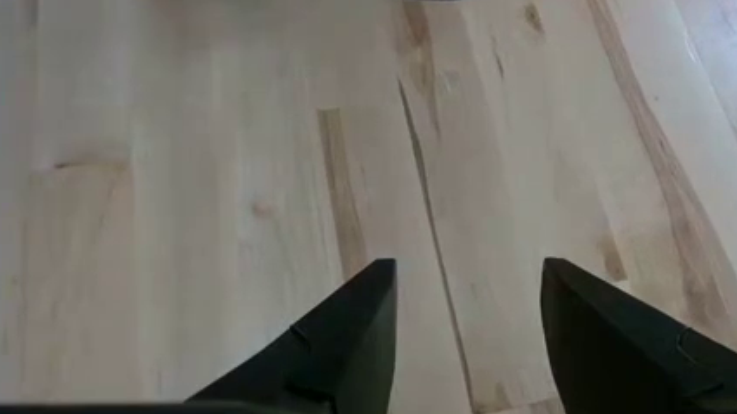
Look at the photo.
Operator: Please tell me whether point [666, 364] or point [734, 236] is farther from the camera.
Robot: Point [734, 236].
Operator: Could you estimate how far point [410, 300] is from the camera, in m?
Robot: Roughly 0.254m.
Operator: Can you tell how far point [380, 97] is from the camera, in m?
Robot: Roughly 0.290m.
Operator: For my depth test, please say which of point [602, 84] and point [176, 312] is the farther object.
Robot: Point [602, 84].
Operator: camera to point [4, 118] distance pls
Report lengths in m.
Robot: Roughly 0.281m.
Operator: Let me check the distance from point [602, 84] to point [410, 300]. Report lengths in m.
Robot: Roughly 0.160m.
